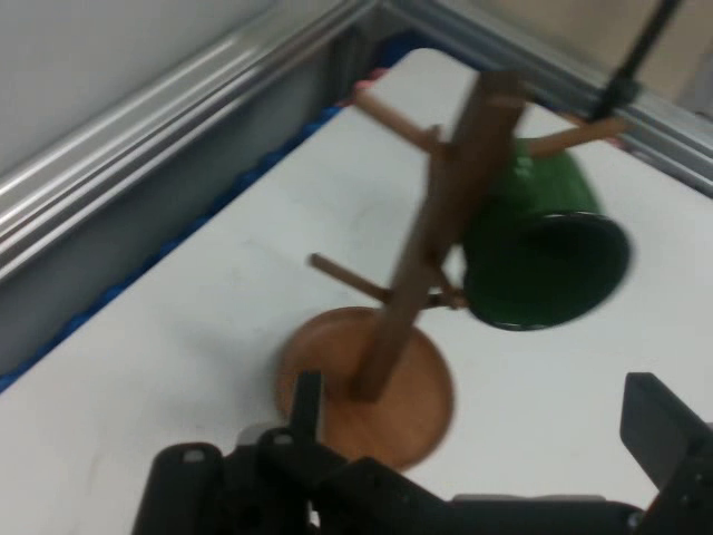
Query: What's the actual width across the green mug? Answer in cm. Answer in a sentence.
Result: Width-wise, the green mug comes in at 8.7 cm.
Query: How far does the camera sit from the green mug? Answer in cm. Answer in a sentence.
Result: The green mug appears at a camera distance of 40.9 cm.
